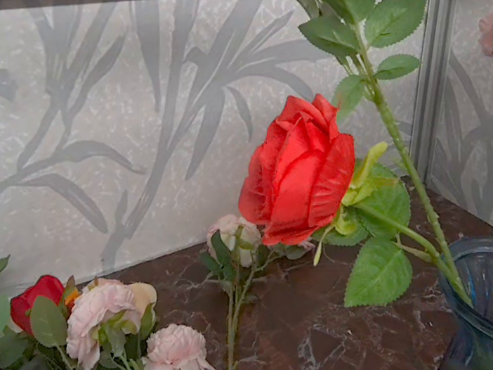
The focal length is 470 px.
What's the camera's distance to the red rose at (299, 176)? Its depth is about 249 millimetres.
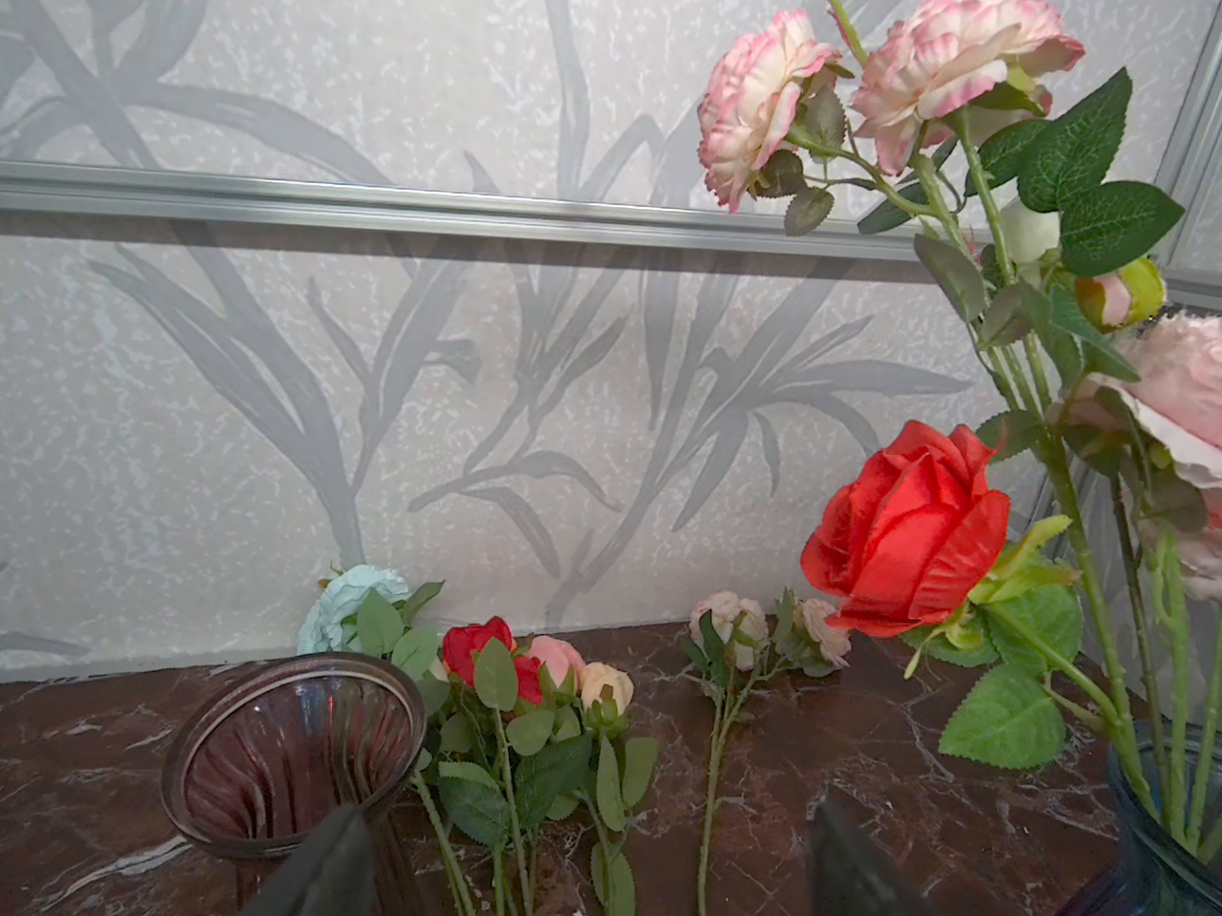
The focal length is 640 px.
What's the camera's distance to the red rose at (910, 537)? Its depth is about 213 millimetres.
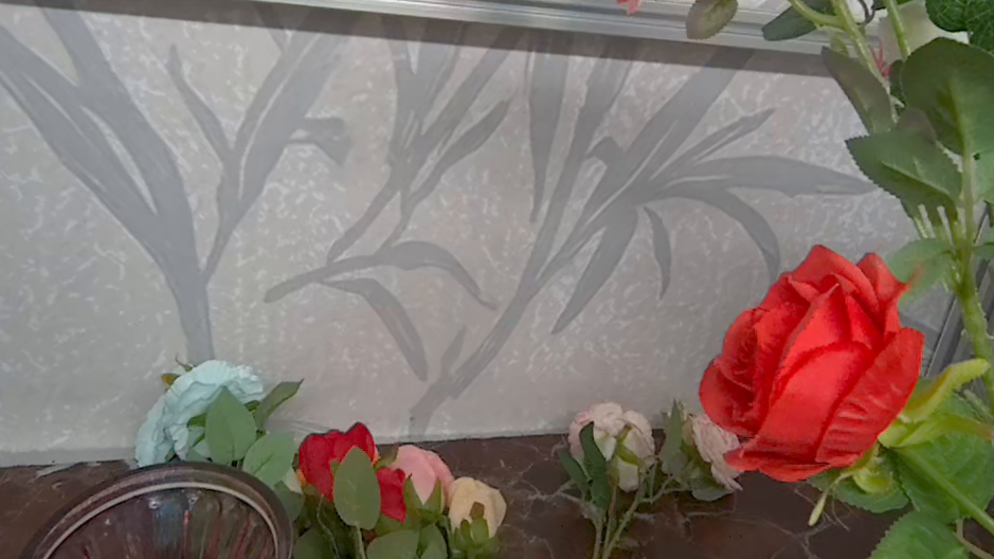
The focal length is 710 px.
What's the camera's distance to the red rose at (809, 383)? Its depth is about 224 millimetres.
